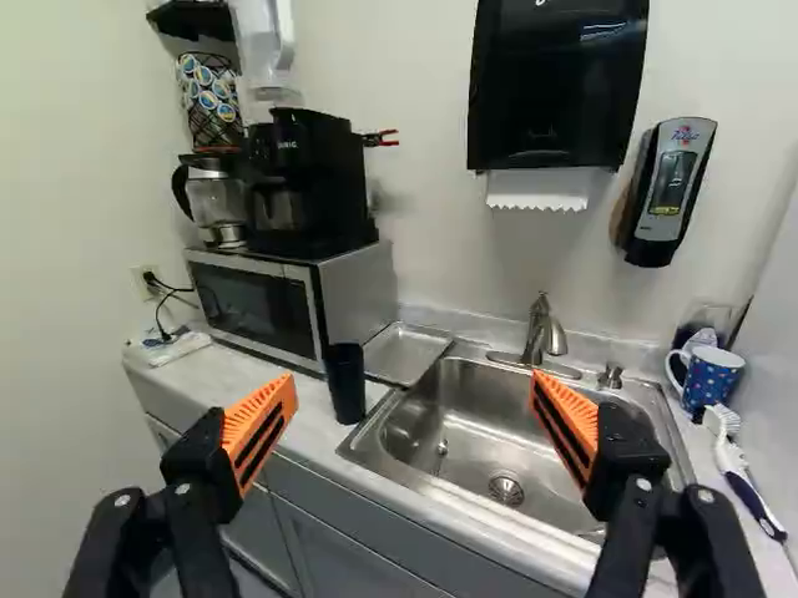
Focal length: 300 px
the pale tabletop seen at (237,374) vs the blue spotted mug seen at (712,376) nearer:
blue spotted mug
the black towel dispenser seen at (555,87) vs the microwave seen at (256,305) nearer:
black towel dispenser
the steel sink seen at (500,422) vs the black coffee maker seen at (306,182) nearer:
black coffee maker
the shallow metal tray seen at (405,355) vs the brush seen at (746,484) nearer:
brush
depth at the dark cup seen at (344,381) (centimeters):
57.4
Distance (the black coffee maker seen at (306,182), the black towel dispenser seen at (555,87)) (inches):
20.9
